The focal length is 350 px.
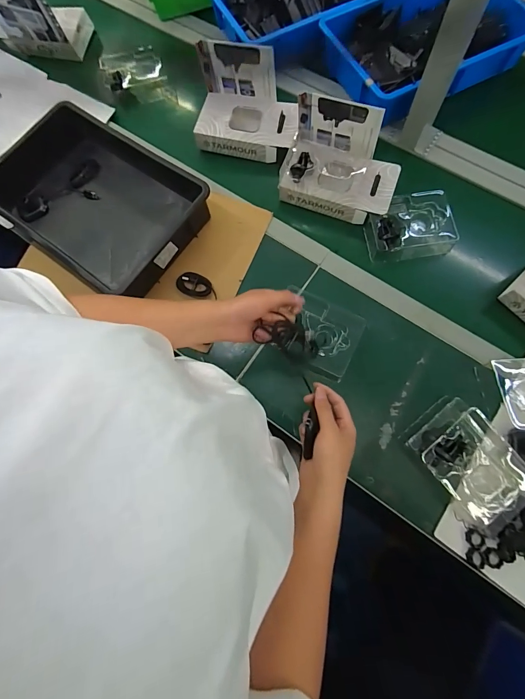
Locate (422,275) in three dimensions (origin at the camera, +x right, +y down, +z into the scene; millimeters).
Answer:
(320, -152, 659)

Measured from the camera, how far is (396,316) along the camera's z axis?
2.129ft

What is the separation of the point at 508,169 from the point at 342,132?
0.380m

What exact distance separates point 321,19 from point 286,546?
0.979 meters

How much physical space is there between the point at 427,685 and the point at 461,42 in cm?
113.4

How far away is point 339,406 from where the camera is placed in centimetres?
46.3

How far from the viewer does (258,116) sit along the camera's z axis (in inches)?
28.17

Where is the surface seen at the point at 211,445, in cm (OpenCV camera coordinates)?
(-3.5, 6.5, 25.8)

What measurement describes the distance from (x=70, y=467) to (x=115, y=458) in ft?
0.073

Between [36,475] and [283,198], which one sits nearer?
[36,475]

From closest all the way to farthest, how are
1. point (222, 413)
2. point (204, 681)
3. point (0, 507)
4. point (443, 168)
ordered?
point (0, 507)
point (204, 681)
point (222, 413)
point (443, 168)

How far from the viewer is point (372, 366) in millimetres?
634

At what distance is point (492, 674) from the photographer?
2.203 ft

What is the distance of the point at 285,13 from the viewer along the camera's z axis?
2.377 feet

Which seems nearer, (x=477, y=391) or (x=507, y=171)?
(x=477, y=391)

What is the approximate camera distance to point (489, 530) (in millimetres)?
553

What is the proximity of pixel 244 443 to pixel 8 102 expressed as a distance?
1.102m

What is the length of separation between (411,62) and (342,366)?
0.690 meters

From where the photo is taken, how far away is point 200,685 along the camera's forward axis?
19.9 cm

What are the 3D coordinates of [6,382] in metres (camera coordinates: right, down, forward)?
(-0.143, 0.016, 0.205)

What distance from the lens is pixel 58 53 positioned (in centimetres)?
84.1

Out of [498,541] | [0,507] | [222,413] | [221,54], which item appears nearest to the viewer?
[0,507]

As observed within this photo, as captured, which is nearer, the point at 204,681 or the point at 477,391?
the point at 204,681
